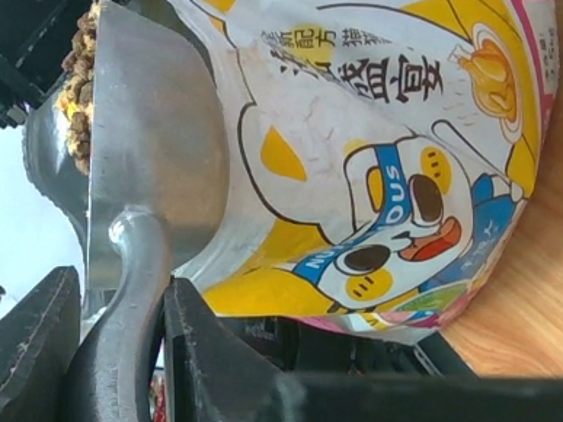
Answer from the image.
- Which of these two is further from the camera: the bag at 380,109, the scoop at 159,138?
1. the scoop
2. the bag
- 2.
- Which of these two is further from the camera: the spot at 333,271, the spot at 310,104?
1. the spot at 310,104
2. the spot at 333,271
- 2.
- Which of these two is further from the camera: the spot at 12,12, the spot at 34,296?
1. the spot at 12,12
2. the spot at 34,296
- 1.
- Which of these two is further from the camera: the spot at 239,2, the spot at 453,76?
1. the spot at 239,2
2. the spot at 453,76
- 2.
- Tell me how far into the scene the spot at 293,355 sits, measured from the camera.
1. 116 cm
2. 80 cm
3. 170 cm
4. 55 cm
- 4.
